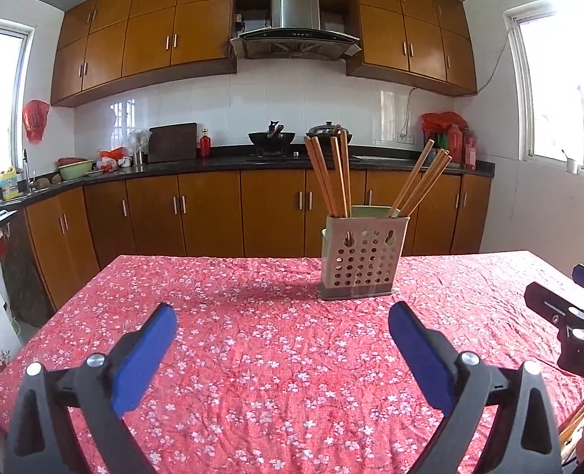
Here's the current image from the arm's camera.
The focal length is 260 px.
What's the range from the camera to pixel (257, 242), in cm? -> Pixel (257, 242) sits about 160.2 cm away.
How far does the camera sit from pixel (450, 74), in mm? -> Roughly 1481 mm from the viewpoint.
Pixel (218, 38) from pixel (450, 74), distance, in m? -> Somewhere around 1.777 m.
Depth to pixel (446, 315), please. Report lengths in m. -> About 0.359 m from the camera.
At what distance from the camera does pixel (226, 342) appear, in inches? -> 12.4 in or so.
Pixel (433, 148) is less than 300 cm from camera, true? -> Yes.
